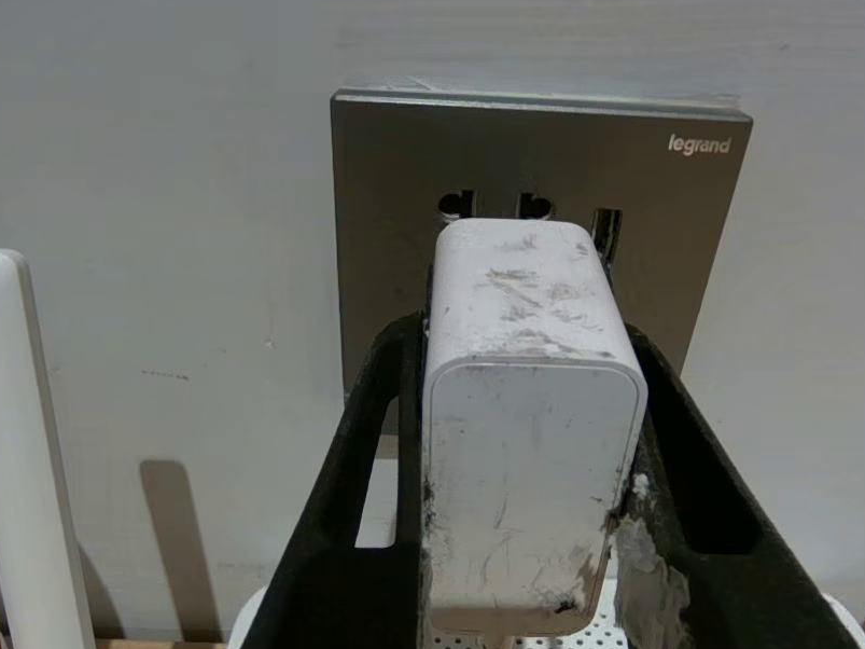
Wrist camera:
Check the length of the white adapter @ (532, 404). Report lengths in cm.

7.2 cm

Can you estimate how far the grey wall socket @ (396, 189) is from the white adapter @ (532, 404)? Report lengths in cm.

7.4 cm

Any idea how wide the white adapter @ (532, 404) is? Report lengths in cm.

3.1 cm

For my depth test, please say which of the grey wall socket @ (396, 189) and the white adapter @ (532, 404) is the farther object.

the grey wall socket

